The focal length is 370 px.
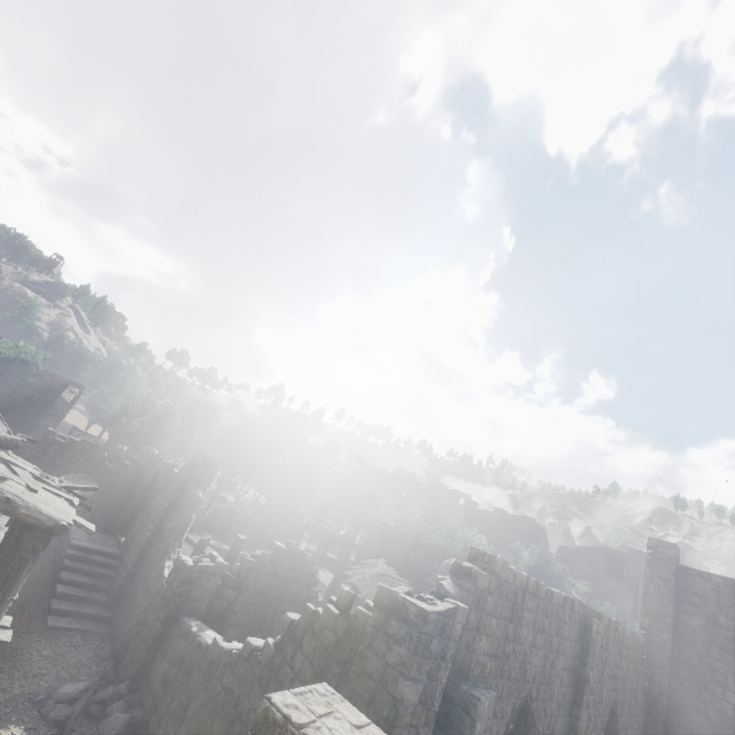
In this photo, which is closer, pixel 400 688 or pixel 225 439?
pixel 400 688

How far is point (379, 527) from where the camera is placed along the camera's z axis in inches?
1304

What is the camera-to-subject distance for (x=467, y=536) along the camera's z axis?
139 feet

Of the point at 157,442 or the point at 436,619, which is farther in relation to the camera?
the point at 157,442

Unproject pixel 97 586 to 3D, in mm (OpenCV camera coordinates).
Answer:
(-12258, 9916, 16656)

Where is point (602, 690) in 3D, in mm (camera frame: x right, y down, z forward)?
(8737, 12027, 13672)

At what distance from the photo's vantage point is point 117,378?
68.0 m

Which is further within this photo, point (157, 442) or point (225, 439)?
point (225, 439)

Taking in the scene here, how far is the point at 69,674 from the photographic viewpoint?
12305 millimetres

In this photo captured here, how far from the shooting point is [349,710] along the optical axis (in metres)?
4.95

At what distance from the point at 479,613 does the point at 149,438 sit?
35021mm

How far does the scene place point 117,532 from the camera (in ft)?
70.4

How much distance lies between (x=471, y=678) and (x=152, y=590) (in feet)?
42.6

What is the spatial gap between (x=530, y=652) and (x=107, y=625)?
16.7 m

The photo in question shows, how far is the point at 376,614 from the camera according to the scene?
744 cm

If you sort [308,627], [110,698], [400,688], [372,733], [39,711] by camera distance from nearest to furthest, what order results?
1. [372,733]
2. [400,688]
3. [308,627]
4. [39,711]
5. [110,698]

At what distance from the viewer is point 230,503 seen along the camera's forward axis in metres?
60.9

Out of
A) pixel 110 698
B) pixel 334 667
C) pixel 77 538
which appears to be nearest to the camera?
pixel 334 667

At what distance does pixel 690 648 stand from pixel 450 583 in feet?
61.9

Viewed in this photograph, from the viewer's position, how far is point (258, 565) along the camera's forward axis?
15.2 meters

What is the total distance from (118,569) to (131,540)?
1.98m

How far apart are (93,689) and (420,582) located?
2175 cm

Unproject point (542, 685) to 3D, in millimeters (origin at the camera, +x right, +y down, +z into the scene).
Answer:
(5004, 9073, 10500)
